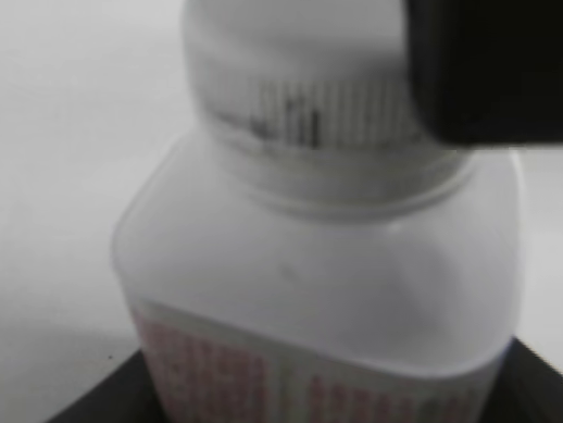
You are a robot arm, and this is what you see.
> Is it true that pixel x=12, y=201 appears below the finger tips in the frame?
no
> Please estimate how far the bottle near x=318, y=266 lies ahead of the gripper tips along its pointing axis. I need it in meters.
roughly 0.041 meters
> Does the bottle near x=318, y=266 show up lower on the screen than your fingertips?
no
